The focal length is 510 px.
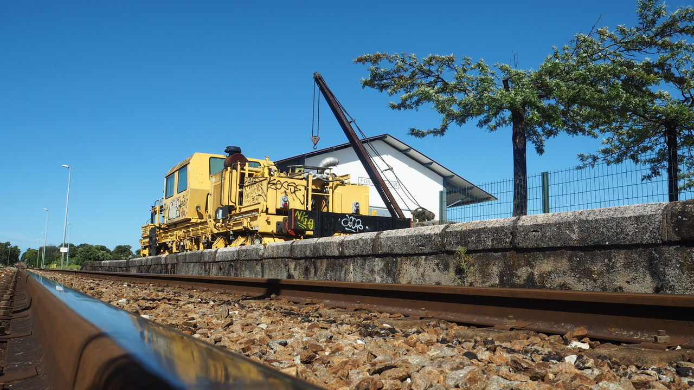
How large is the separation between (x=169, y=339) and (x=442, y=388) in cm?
119

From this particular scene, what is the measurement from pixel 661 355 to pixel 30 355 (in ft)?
9.03

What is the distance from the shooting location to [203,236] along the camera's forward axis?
43.7 ft

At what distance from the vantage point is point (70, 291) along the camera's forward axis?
2738 mm

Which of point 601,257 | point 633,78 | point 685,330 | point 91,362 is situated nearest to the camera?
point 91,362

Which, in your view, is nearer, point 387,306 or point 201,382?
point 201,382

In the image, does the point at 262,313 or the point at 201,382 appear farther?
the point at 262,313

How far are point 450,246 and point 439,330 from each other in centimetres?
195

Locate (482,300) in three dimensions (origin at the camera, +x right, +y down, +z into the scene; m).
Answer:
(1.00, 0.78, 3.78)

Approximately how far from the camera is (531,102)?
15016 millimetres

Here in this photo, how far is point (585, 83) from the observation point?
48.6 feet

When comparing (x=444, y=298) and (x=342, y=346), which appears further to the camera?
(x=444, y=298)

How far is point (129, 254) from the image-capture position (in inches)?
3100

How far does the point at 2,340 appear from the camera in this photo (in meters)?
2.53

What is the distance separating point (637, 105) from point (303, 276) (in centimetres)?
1172

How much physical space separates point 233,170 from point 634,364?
11.1m

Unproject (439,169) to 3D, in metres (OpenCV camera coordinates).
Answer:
(7.04, -1.96, 39.00)

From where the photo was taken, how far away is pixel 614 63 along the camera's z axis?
15008mm

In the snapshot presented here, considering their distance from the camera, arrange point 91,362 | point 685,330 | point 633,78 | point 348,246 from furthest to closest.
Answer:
point 633,78 > point 348,246 > point 685,330 > point 91,362

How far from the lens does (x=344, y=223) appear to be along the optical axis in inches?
455

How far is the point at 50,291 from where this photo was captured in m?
2.91

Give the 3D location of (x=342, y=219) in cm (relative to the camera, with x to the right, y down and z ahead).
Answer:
(-9, 56, 1154)

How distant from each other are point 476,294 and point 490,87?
43.9 ft
